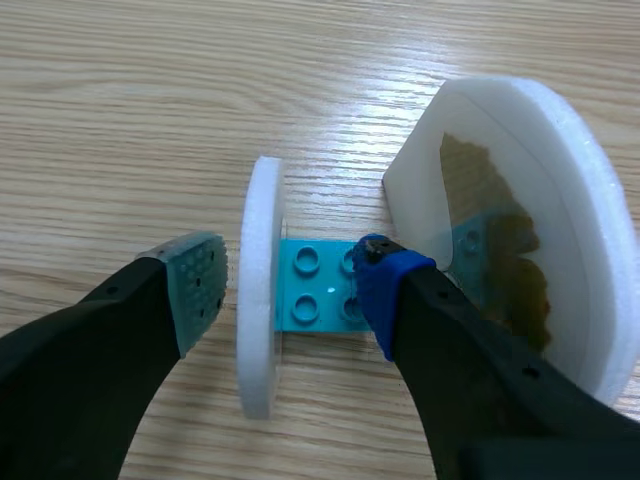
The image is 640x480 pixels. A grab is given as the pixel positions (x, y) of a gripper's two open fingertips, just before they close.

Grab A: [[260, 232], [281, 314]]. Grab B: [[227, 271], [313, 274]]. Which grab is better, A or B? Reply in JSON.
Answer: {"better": "B", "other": "too_narrow"}

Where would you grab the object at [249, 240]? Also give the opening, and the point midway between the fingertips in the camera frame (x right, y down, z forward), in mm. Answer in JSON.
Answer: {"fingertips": [[215, 288], [323, 289]], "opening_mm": 30, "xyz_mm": [-16, 14, 111]}

